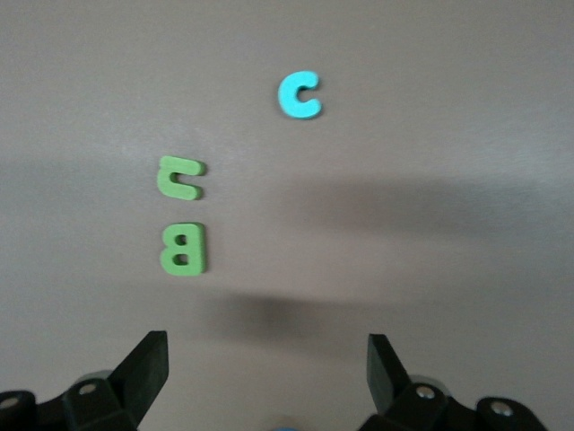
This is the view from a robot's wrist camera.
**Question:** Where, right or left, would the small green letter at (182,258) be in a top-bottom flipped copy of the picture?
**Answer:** Left.

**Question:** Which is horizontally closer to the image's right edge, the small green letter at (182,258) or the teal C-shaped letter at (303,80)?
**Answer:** The teal C-shaped letter.

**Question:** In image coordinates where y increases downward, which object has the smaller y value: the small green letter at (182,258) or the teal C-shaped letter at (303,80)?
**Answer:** The teal C-shaped letter.

